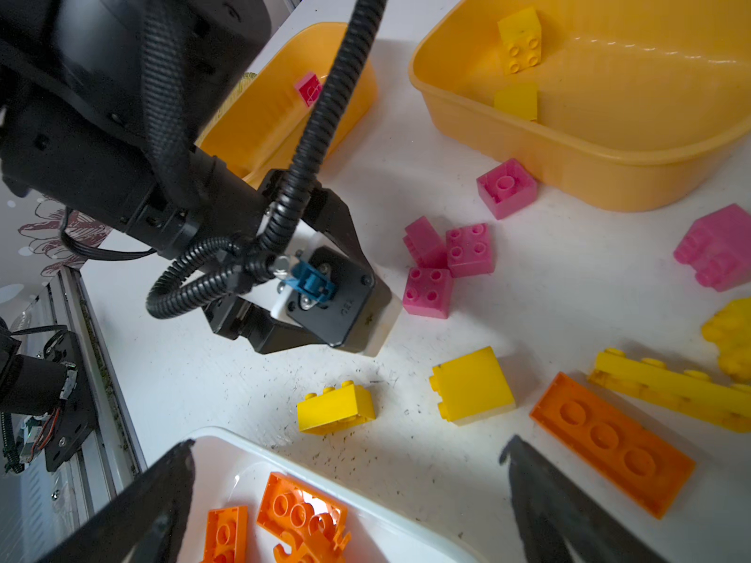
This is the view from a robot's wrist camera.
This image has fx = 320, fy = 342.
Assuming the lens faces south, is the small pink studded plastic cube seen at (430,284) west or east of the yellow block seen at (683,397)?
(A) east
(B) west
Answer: (A) east
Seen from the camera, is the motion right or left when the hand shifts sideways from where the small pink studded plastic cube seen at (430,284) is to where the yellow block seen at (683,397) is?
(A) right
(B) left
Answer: (A) right
